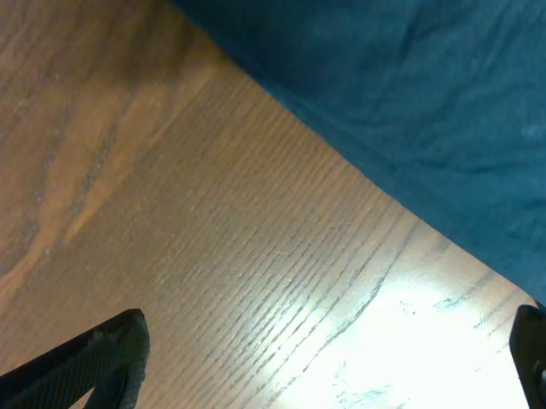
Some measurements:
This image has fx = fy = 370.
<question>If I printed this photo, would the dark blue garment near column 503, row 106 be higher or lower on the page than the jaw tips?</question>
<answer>higher</answer>
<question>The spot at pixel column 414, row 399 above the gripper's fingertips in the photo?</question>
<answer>no</answer>
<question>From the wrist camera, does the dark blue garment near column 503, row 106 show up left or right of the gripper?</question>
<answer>right</answer>
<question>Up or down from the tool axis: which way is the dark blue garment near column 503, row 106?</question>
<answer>up</answer>
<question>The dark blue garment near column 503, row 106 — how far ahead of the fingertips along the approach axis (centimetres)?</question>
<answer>14.3 cm</answer>
